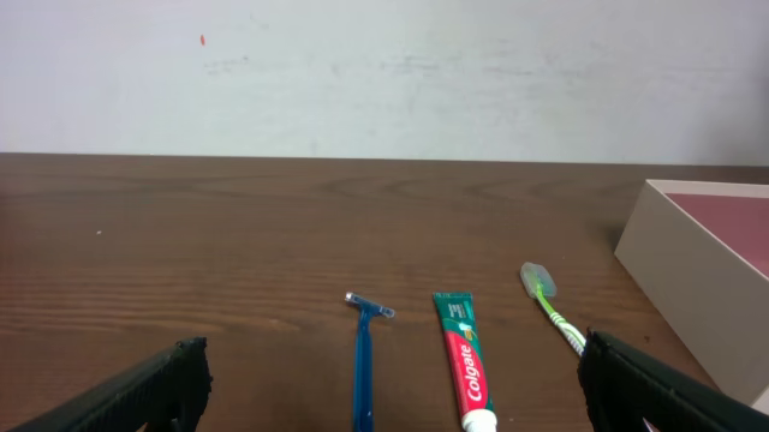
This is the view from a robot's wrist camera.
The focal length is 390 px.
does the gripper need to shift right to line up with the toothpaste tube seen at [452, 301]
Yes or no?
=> Yes.
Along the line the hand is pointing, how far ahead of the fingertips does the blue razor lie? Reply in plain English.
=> 199 mm from the fingertips.
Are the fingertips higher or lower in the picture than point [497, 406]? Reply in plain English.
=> In the picture, the fingertips appear higher than point [497, 406].
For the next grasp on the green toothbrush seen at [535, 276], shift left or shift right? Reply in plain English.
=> Hmm, right.
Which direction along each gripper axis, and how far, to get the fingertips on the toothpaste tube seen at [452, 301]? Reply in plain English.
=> The hand-frame displacement from the fingertips to the toothpaste tube seen at [452, 301] is 58 mm right, 145 mm down and 203 mm forward.
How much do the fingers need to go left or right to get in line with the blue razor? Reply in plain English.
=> Best guess: 14 mm left.
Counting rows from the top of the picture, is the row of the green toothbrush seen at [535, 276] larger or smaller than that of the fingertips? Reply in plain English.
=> The row number is smaller for the green toothbrush seen at [535, 276].
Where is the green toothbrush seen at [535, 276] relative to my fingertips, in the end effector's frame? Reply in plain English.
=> Go 143 mm right, 143 mm down and 240 mm forward.
